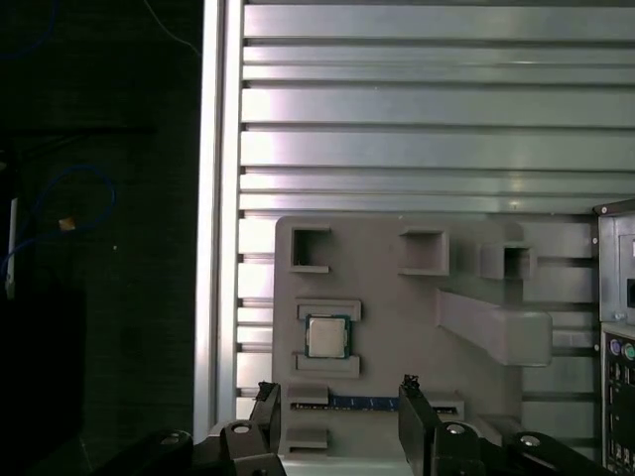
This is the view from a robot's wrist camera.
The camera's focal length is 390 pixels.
[request] The surface at (180,226) is it farther from camera than the cpu seen at (324,338)? Yes or no?
[reply] Yes
[request] How far off is the surface at (93,32) from the grey holder seen at (417,317)? Measure in m. Just the number.
[reply] 1.42
[request] Where along the depth axis is the grey holder seen at (417,317), counting from the camera? Measure in m. Just the number.
[reply] 0.34
